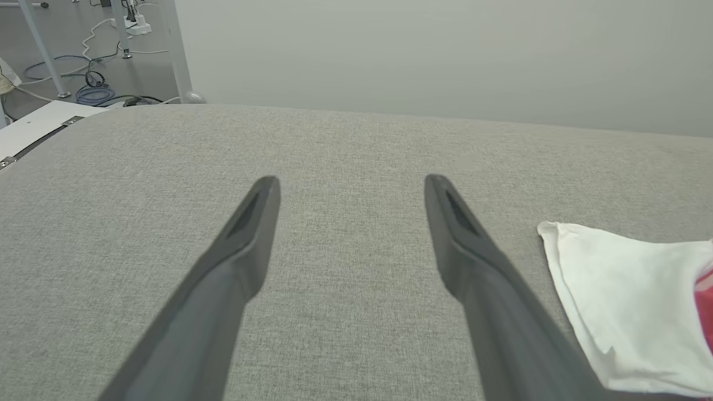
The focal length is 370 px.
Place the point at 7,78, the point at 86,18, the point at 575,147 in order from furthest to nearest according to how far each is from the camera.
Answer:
the point at 86,18 > the point at 7,78 > the point at 575,147

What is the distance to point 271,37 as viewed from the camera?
1.937ft

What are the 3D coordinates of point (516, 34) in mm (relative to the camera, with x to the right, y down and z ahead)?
(253, -263, 565)

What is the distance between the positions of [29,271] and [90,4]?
2.391 m

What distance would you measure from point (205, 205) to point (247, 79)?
1.433 feet

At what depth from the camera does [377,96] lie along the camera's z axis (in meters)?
0.652

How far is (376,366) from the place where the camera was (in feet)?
0.678

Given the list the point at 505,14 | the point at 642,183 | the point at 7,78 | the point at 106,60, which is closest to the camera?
the point at 642,183

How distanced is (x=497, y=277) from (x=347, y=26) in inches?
22.82

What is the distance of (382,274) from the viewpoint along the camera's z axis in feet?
0.812

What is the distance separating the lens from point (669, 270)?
0.245 metres

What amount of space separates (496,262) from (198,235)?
232 mm

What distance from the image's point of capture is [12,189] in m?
0.299

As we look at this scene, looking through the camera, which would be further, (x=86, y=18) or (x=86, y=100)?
(x=86, y=18)

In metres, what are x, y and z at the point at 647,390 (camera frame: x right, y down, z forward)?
(0.146, 0.095, 0.194)

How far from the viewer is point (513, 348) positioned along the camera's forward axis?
6.3 cm

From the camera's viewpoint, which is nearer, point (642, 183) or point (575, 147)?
point (642, 183)

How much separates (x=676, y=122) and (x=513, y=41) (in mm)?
354

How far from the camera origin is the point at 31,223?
0.865 feet

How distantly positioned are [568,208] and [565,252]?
59 mm

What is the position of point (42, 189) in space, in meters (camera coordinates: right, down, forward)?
(-0.270, -0.008, 0.295)

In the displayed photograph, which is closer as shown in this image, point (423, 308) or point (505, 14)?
point (423, 308)

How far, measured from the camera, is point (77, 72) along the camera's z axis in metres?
1.238
